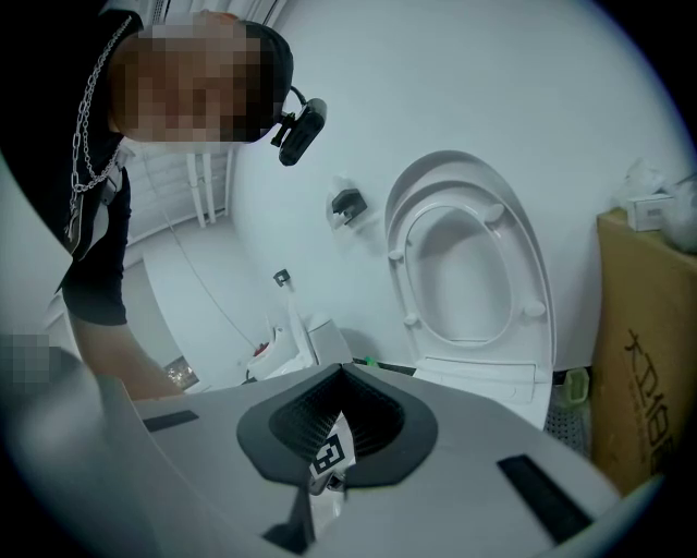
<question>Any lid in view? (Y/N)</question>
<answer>Y</answer>
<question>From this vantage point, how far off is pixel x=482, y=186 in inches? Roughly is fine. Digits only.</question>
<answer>8</answer>
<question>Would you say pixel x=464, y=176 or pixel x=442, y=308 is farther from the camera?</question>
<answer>pixel x=442, y=308</answer>
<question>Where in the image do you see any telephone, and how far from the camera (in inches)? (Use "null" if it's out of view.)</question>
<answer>null</answer>
